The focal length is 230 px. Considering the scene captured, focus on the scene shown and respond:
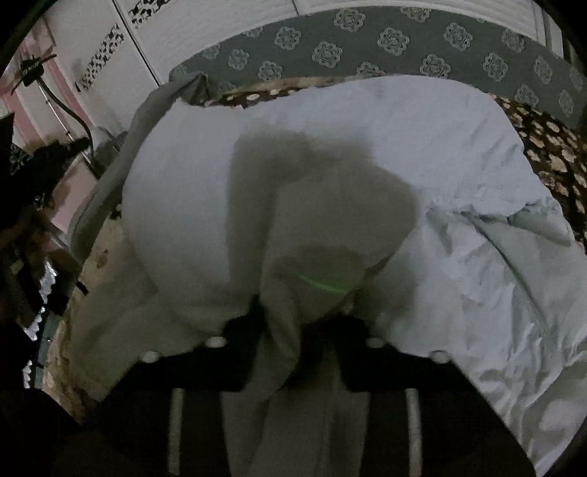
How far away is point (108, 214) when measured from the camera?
43.0cm

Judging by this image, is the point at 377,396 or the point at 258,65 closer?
the point at 377,396

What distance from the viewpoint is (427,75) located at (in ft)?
1.24

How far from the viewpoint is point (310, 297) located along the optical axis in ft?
0.34

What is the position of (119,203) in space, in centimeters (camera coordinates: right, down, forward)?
(-45.1, -10.0, 45.0)

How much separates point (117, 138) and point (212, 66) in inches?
53.10

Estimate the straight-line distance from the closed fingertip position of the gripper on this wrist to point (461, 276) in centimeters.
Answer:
11.8

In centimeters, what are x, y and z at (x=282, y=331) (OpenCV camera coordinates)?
(-0.6, 4.1, 9.9)

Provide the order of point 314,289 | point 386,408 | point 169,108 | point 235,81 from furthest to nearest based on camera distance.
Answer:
point 235,81 → point 169,108 → point 314,289 → point 386,408

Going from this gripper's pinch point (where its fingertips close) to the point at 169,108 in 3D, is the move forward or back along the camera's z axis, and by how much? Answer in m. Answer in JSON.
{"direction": "forward", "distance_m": 0.384}

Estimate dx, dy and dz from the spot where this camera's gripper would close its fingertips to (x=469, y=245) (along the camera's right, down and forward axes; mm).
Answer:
(133, -34, 9)

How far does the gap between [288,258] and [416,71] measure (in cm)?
59.4

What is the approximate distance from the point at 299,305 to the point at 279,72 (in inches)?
26.38

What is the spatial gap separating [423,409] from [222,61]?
860mm

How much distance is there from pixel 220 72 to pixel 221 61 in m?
0.04

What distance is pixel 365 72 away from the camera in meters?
0.45

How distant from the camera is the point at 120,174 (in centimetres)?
46.3

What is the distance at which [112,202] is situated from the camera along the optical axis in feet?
1.43

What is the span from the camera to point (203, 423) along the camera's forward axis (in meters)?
0.04

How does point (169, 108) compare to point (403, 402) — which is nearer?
point (403, 402)

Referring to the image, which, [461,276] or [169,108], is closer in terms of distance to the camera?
[461,276]

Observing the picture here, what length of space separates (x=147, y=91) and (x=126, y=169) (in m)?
1.03

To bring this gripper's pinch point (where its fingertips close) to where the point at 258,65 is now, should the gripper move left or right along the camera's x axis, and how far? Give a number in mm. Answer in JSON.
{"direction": "left", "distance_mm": 113}

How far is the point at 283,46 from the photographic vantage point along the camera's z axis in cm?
46.5

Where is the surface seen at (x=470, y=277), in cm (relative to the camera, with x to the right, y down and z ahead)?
(12.7, 2.6, 12.8)

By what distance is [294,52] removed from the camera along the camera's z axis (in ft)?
1.54

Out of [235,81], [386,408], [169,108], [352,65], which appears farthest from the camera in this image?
[235,81]
